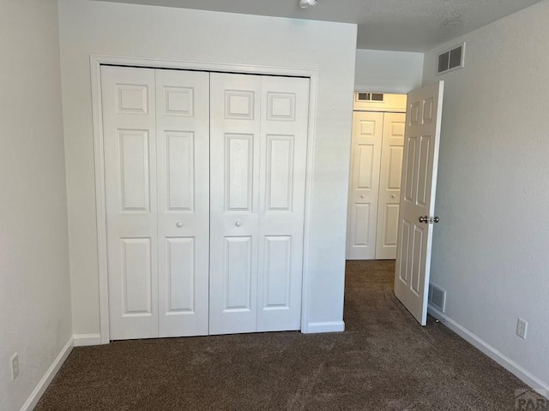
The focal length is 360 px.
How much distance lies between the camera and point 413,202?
333 centimetres

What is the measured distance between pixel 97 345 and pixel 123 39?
221 cm

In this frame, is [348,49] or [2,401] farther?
[348,49]

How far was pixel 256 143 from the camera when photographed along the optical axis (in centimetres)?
275

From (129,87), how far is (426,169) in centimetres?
242

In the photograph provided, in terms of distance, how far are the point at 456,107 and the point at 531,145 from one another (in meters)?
0.86

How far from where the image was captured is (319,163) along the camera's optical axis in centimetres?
283

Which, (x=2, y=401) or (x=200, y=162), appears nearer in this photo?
(x=2, y=401)

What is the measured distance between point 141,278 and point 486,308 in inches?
103

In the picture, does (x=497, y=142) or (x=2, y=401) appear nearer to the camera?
(x=2, y=401)

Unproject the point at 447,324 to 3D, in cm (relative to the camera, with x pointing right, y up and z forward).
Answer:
(149, -103, 311)

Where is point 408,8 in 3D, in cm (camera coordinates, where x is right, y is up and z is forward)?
(90, 133, 243)

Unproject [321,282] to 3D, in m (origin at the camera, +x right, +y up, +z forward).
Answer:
(0.38, -0.64, 2.96)

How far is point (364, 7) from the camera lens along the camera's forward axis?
7.91 feet

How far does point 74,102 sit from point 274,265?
6.12 feet

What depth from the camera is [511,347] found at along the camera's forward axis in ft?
8.09

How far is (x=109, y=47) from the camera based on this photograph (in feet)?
8.13

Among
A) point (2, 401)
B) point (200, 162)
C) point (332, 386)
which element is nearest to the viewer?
point (2, 401)

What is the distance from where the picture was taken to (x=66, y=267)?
254 cm

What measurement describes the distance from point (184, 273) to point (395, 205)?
10.9 feet

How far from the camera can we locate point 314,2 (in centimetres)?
223

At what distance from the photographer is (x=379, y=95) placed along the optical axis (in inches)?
190

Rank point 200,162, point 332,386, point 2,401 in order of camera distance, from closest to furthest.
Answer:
point 2,401
point 332,386
point 200,162
